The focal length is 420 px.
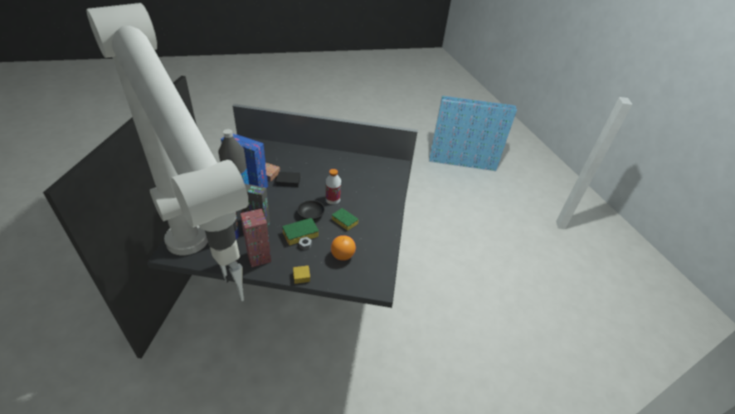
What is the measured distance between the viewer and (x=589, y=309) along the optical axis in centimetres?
220.2

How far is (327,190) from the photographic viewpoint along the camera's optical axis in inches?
63.75

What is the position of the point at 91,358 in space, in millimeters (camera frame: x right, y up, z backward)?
(-1198, -659, -1805)

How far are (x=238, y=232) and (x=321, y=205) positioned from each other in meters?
0.325

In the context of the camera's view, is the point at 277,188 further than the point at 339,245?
Yes

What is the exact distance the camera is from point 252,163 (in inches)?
62.17

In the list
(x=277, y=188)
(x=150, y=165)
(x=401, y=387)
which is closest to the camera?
(x=150, y=165)

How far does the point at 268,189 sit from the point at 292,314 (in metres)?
0.696

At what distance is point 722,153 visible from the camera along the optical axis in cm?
215.6

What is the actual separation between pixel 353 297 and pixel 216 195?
659 mm

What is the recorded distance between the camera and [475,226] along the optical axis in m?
2.628

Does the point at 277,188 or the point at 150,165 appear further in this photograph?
the point at 277,188

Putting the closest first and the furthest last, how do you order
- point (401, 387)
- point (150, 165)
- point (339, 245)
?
point (150, 165)
point (339, 245)
point (401, 387)

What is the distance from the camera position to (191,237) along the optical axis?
1401 mm

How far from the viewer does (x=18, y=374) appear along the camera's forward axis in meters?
1.732

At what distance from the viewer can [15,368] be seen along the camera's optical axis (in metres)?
1.749

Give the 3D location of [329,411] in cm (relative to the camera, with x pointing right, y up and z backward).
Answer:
(-15.6, -84.2, -171.3)

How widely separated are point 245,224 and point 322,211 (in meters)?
0.381

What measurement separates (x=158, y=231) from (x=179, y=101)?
3.558 ft

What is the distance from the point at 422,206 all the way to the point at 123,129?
5.842ft

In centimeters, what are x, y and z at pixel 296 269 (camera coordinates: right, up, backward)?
(-23.3, -20.4, -136.1)

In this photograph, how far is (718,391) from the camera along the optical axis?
945 mm
